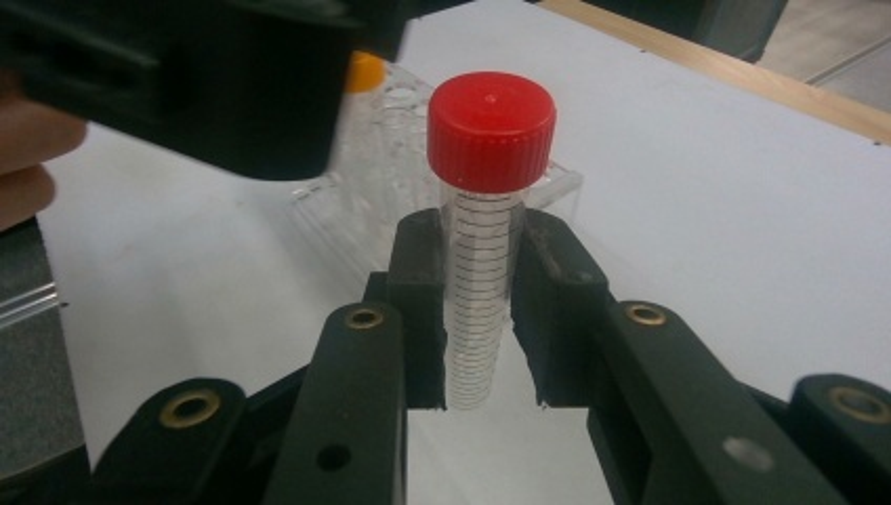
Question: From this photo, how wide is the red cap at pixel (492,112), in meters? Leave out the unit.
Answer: 0.018

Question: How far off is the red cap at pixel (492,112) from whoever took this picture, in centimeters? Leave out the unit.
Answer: 6.5

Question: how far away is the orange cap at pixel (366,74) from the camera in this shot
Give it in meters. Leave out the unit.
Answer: 0.159

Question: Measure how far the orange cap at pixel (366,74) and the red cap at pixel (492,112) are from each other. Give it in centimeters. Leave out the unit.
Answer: 10.9

